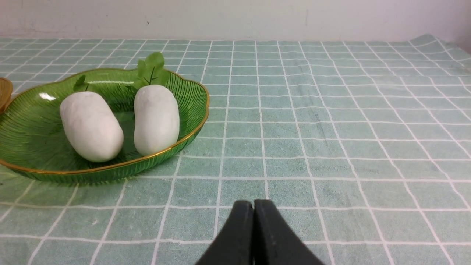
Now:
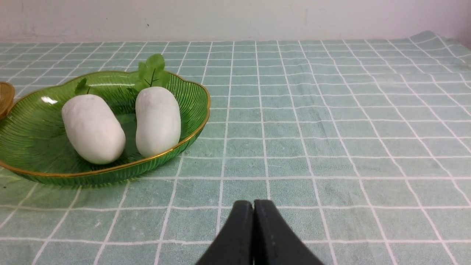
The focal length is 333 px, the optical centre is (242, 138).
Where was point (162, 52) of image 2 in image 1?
[161, 50]
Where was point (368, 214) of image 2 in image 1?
[366, 216]
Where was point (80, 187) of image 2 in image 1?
[77, 184]
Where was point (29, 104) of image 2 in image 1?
[27, 100]
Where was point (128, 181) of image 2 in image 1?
[125, 179]
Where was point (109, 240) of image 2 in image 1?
[106, 238]
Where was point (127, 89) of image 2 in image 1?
[126, 87]
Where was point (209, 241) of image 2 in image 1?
[208, 241]
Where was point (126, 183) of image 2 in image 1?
[124, 181]
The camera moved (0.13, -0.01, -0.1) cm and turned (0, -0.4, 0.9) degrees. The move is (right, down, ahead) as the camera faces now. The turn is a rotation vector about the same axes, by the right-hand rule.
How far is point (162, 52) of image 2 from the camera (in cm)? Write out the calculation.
Match in image 1: (161, 50)
Lens distortion: small
With the camera's turn undone = (161, 50) rotated by (0, 0.4, -0.9) degrees = (162, 51)
Disparity in y = 51 - 52 = -1 px, too small to triangulate
Depth by eye ≈ 68.7 cm
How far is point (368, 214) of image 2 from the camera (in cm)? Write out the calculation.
Match in image 1: (366, 216)
Lens distortion: small
With the camera's turn undone = (366, 216) rotated by (0, 0.4, -0.9) degrees = (370, 214)
Disparity in x = 370 - 368 = 2 px, too small to triangulate
Depth by eye ≈ 31.1 cm
